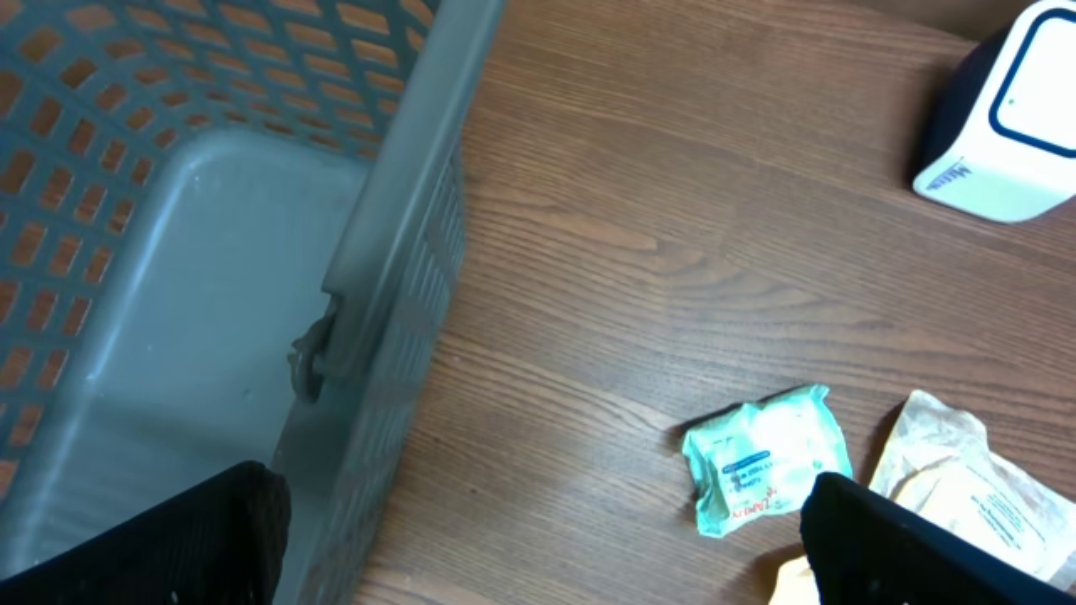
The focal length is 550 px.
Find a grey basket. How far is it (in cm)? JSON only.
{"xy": [232, 202], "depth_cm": 39.8}
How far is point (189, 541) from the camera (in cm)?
7.3
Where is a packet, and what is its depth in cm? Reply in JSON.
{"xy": [760, 451], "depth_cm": 36.6}
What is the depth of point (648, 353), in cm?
40.2
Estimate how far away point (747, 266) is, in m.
0.413
